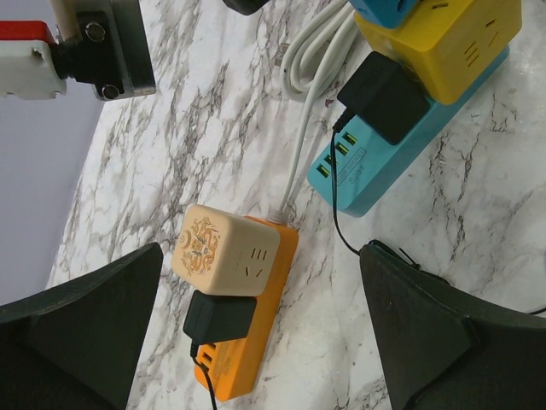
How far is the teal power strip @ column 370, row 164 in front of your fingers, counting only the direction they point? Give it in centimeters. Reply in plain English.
The gripper's remaining advance to be level with the teal power strip @ column 370, row 164 is 9.5 cm.
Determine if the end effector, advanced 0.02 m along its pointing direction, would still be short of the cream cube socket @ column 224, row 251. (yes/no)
Yes.
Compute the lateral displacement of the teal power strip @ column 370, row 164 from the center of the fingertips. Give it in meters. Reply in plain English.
I need to move sideways to line up with the teal power strip @ column 370, row 164, and the move is 0.074 m to the right.
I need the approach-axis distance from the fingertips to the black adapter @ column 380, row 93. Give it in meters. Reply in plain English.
In the gripper's forward direction, the gap from the tips to the black adapter @ column 380, row 93 measures 0.091 m.
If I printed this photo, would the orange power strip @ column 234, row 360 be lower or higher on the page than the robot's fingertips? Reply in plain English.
In the photo, the orange power strip @ column 234, row 360 appears lower than the robot's fingertips.
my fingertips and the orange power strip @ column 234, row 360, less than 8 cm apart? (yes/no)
No.
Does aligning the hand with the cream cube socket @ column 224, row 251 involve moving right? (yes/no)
No.
